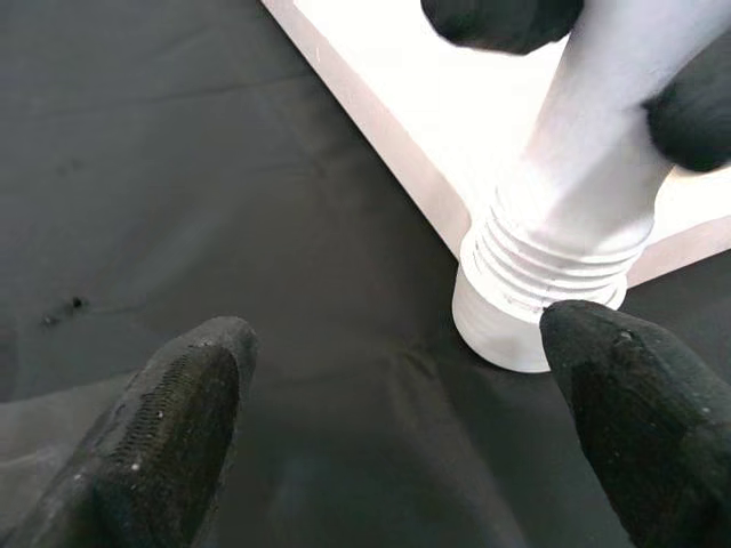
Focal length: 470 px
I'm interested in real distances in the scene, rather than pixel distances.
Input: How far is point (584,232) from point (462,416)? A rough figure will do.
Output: 3 in.
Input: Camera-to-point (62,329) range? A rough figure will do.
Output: 7 in.
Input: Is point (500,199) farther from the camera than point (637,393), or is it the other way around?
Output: Point (500,199).
